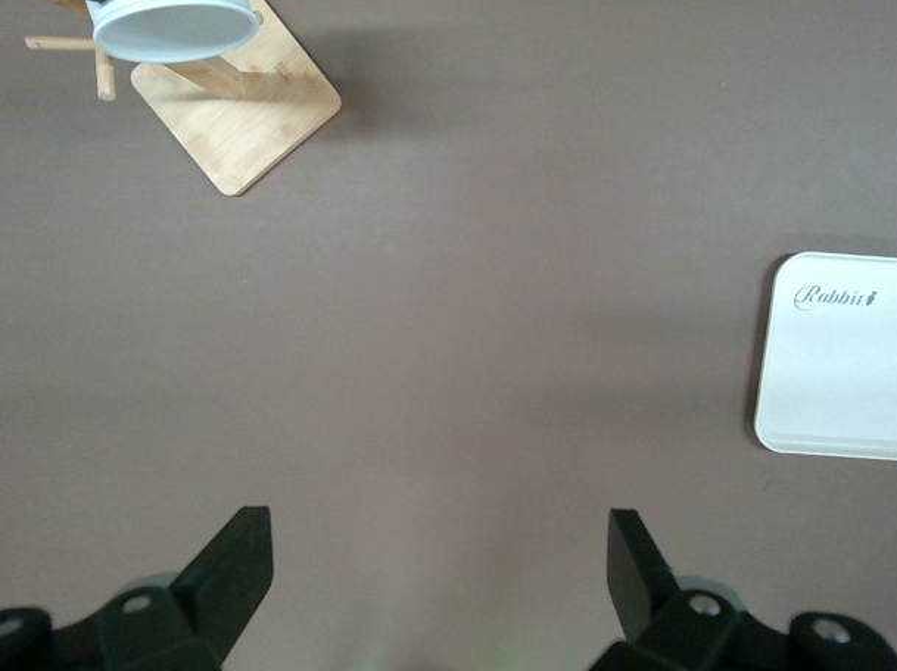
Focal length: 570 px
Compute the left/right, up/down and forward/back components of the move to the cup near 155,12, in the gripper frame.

It's 6.6 in to the left, 8.7 in up and 6.6 in forward.

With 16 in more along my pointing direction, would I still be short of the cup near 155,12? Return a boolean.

False

